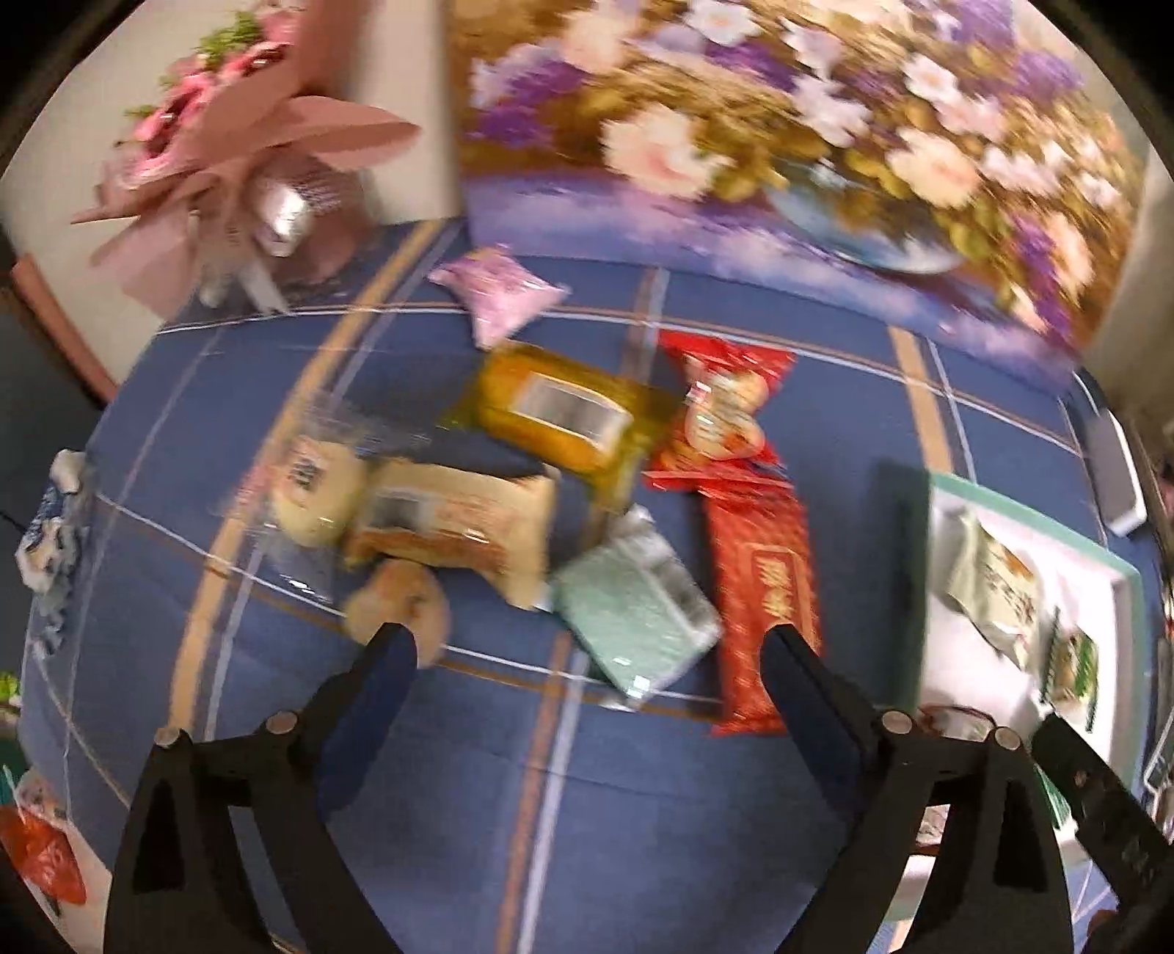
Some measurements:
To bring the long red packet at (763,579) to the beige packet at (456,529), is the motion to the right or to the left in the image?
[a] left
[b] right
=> a
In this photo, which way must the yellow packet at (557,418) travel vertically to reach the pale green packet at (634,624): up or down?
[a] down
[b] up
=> a
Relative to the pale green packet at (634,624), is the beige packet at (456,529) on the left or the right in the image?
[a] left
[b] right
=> a
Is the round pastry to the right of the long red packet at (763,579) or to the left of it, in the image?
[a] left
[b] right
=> a
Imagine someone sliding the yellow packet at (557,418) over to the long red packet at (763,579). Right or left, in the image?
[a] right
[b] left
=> a
